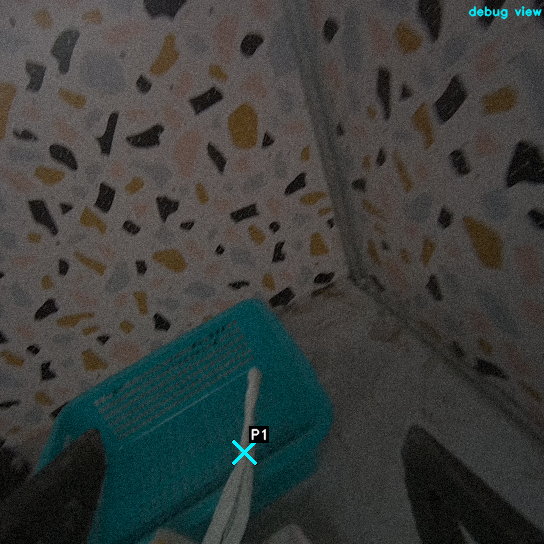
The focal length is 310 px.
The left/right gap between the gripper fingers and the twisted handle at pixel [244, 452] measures 1.1 centimetres to the left.
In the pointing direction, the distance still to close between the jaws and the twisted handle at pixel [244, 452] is 10.7 centimetres.
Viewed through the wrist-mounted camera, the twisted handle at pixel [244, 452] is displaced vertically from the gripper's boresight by 16.0 centimetres down.
